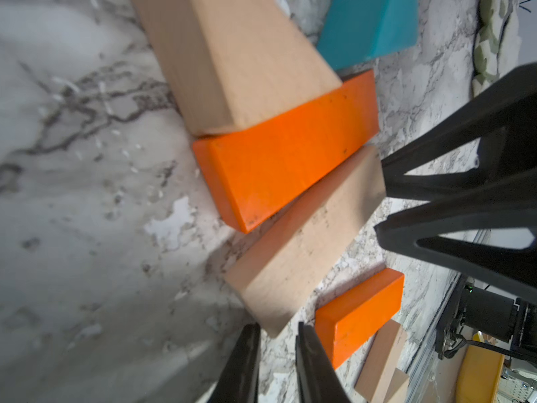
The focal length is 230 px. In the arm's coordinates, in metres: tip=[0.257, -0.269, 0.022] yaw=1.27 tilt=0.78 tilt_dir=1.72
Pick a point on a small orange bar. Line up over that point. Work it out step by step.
Small orange bar: at (260, 164)
Going straight down, the gripper lands at: (262, 322)
Gap right in the picture ≈ -0.014 m
Gap up in the picture ≈ 0.066 m
Picture right, in the arm's axes = (cos(yaw), sin(yaw)) = (cos(1.27), sin(1.27)) = (0.296, 0.955)
Picture up, in the arm's axes = (-sin(yaw), cos(yaw)) = (-0.955, 0.296)
Move = gap right × picture right + gap up × picture up = -0.014 × (0.296, 0.955) + 0.066 × (-0.955, 0.296) = (-0.067, 0.006) m
New position = tip + move = (0.257, -0.269) + (-0.067, 0.006) = (0.190, -0.263) m
Distance to move = √((-0.067)² + 0.006²) = 0.067 m
Already lined up (within 0.02 m)? 0.067 ≥ 0.02, so no
